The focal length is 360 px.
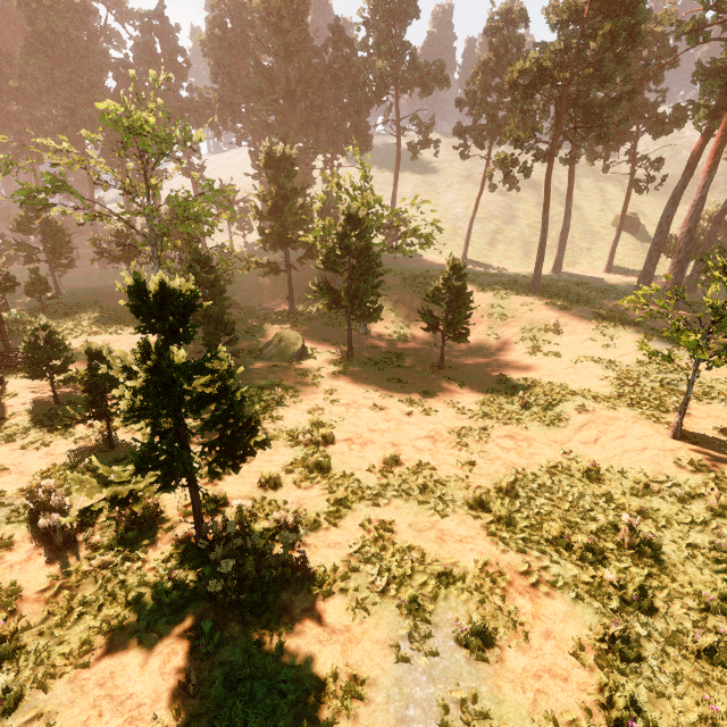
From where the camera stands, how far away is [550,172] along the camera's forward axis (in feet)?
88.5

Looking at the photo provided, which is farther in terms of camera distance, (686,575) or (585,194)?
(585,194)

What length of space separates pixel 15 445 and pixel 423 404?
14730mm

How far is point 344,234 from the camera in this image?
64.4ft

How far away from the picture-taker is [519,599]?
7250 millimetres

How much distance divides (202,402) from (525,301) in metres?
25.8

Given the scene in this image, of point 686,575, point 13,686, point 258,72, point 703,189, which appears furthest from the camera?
point 258,72

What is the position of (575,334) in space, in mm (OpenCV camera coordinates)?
(13487, -1844, 23141)

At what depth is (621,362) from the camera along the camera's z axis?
1880 centimetres

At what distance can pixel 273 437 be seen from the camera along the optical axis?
26.1ft

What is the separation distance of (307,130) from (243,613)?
166 ft

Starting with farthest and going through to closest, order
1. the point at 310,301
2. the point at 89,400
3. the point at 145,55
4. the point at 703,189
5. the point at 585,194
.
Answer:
1. the point at 585,194
2. the point at 145,55
3. the point at 310,301
4. the point at 703,189
5. the point at 89,400

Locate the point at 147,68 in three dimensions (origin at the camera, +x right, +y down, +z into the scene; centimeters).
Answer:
(-2766, -3768, 4647)

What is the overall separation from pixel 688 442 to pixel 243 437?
1367 centimetres

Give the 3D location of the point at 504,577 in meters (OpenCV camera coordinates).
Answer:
(2.98, 4.51, 7.66)

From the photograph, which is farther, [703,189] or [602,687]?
[703,189]

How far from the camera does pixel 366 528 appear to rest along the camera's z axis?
8.87m

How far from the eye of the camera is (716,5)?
22297 mm

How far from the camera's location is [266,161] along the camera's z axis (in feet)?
96.7

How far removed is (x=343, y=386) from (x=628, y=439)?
1156 cm

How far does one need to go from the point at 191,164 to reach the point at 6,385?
41.9m

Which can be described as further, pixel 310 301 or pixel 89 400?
pixel 310 301

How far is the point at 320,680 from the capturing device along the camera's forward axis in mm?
5805
